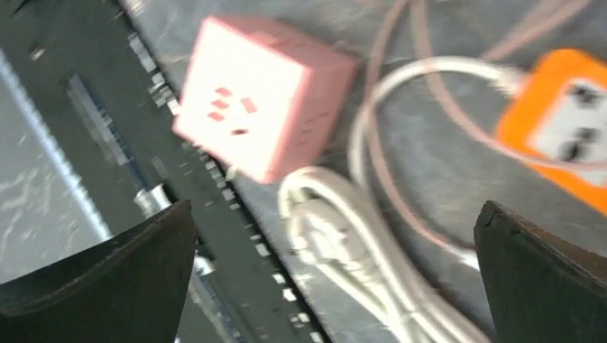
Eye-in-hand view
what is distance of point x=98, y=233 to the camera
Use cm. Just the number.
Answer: 38
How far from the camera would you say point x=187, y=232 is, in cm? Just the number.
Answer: 14
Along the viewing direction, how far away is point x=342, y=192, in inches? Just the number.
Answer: 10
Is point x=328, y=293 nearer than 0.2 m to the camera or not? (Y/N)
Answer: N
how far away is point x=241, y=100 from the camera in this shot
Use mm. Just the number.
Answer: 219
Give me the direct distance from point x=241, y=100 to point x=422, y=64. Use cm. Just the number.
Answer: 9
